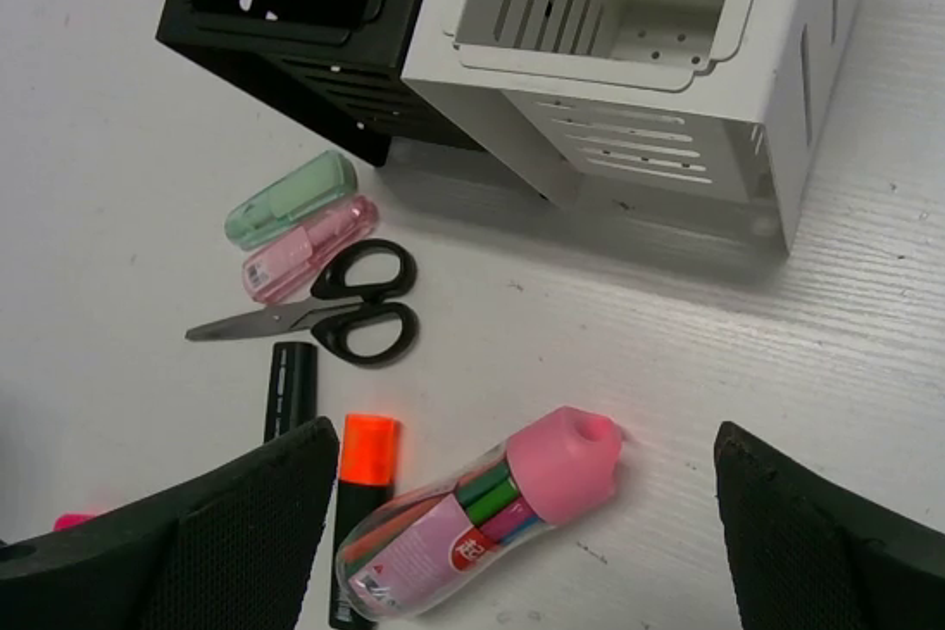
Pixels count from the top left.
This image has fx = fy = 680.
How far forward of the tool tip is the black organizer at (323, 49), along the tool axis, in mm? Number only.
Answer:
129
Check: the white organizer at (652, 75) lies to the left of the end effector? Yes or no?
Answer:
No.
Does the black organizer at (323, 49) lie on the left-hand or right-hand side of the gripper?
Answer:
left
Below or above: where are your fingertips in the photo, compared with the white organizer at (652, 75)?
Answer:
Below.
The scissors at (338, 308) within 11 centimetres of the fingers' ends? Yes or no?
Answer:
No.
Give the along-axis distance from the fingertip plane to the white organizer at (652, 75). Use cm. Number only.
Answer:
8.0
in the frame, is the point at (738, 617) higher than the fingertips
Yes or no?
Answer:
No.
